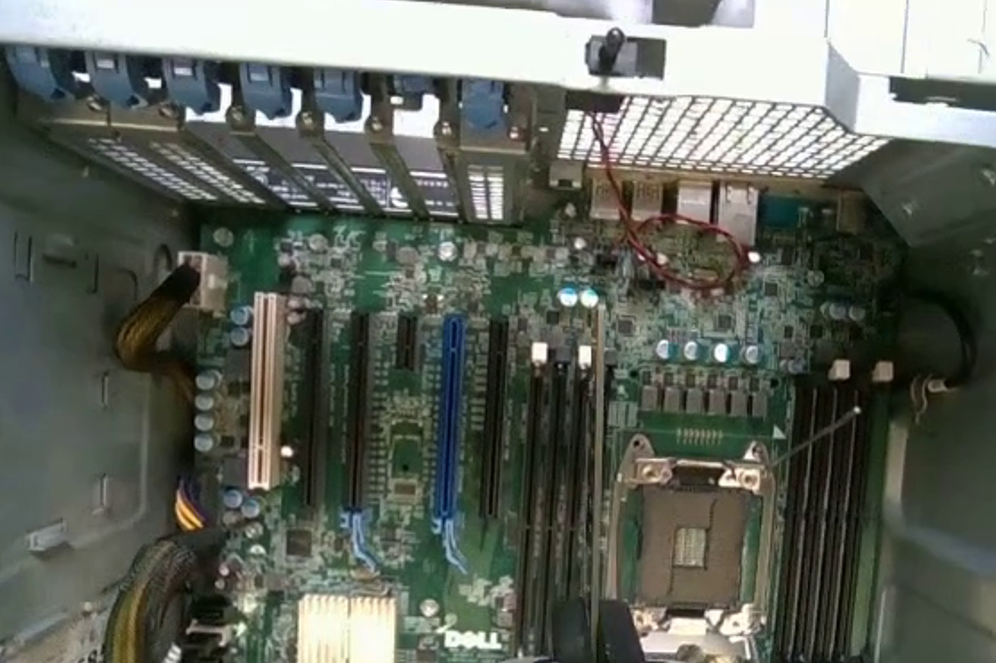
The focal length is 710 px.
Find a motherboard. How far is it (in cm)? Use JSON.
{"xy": [464, 427], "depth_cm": 32.6}
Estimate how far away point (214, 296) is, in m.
0.306
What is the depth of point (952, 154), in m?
0.219
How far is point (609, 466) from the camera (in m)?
0.331
